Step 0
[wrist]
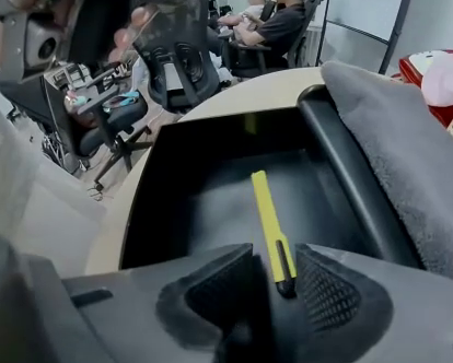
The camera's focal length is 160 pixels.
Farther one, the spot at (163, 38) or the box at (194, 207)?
spot at (163, 38)
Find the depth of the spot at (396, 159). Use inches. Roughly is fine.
2
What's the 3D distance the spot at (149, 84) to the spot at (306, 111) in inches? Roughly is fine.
44
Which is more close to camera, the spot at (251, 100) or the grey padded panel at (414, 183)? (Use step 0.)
grey padded panel at (414, 183)
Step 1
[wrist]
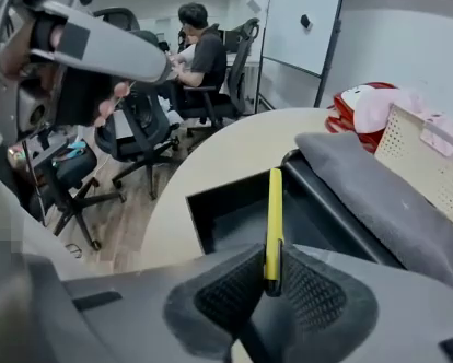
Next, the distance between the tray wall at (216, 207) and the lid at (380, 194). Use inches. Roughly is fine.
7
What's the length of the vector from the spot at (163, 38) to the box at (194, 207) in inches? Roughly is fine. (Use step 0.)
38
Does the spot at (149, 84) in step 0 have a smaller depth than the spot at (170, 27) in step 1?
yes
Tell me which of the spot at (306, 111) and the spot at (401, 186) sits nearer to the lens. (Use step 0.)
spot at (401, 186)
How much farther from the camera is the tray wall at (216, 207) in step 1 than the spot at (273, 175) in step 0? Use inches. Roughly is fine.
2
